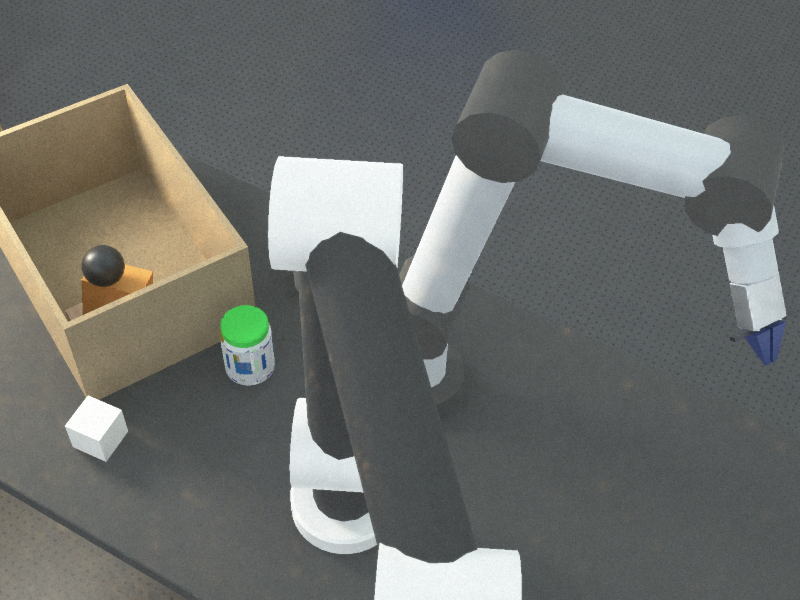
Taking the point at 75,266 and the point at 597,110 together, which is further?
the point at 75,266

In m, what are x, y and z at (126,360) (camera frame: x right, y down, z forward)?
(-0.369, 0.082, 1.562)

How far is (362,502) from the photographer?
1419 mm

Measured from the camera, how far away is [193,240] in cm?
176.0

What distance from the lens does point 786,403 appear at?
7.931ft

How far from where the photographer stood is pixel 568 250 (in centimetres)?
266.7

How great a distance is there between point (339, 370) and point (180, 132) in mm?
1996

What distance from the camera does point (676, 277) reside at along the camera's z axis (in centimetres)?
262.4

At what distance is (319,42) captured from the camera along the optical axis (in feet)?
10.193

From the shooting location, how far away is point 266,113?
2931 millimetres

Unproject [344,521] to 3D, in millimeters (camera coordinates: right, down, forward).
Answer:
(-69, 276, 1442)

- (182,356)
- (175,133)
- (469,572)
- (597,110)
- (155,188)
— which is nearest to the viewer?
(469,572)

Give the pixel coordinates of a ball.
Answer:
[103, 266]

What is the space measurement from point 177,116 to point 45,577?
4.097 feet

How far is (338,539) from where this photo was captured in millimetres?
1427

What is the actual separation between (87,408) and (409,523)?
2.329ft

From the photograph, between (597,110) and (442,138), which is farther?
(442,138)

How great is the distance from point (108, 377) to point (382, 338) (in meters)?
0.685
